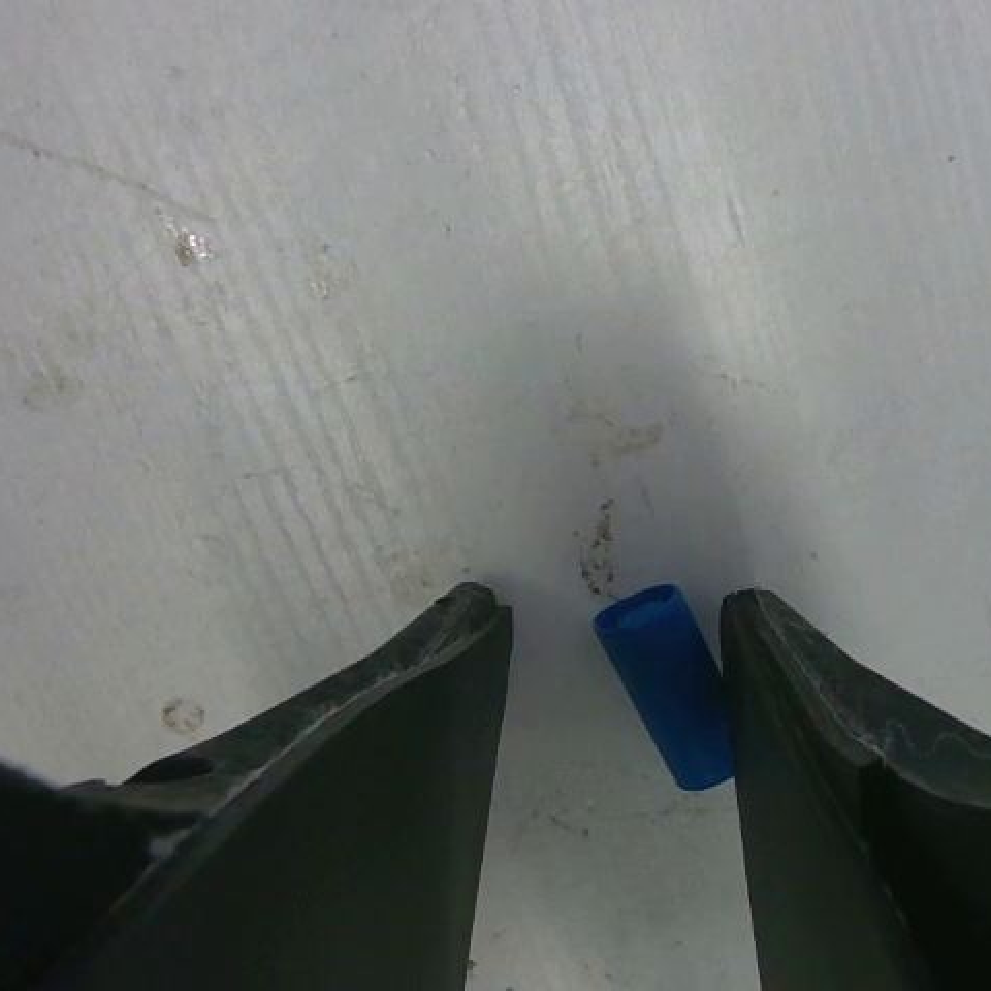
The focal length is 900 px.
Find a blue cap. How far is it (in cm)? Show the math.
Position in the image: (665, 686)
Opposite edges: (630, 594), (723, 781)
Size in the image = sqrt((723 - 630)^2 + (781 - 594)^2) = 209 px
Real size ≈ 3.5 cm
Depth = focal length * real size / size in the image = 900 * 3.5 / 209 = 15.1 cm
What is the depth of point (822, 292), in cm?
14.5
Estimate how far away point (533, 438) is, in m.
0.147
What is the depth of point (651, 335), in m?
0.145
